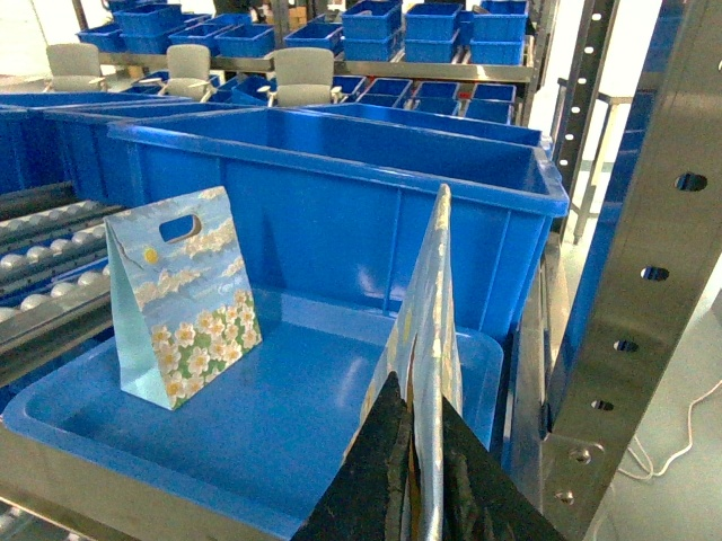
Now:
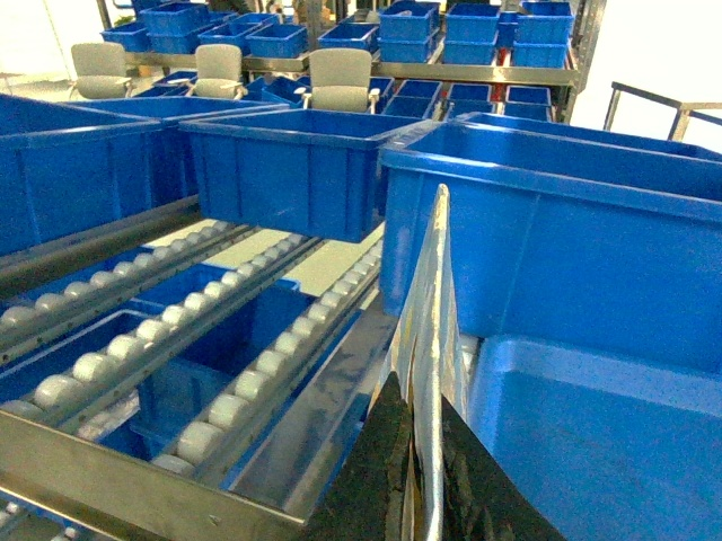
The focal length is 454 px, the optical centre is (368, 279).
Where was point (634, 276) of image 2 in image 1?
[331, 231]
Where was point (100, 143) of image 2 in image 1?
out of view
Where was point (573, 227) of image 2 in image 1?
[276, 189]
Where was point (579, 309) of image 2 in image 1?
[298, 262]
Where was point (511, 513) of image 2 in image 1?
on the gripper
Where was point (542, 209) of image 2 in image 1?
[249, 174]
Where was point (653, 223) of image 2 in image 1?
[331, 184]
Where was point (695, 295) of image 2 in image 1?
[379, 247]
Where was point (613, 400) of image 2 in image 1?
[319, 338]
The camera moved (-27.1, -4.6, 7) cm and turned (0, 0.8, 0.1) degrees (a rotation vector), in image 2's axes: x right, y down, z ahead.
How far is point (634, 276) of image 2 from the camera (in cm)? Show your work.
In image 1: (331, 231)
Lens distortion: small
Without the rotation = (331, 231) rotated by (0, -0.8, -0.1) degrees = (325, 231)
Disparity in x = 325 - 634 = -309 px
Pixels from centre = 325 - 368 = -43 px
Depth = (focal length × move right - pixels from centre × move ahead) / disparity = (454 × (-27.1) - (-43) × 7) / (-309) = (-12303.4 - (-301)) / (-309) = -12002.4 / (-309) = 38.8 cm
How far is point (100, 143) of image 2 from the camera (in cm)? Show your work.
In image 1: out of view, so can't triangulate
Depth by eye ≈ 64.8 cm
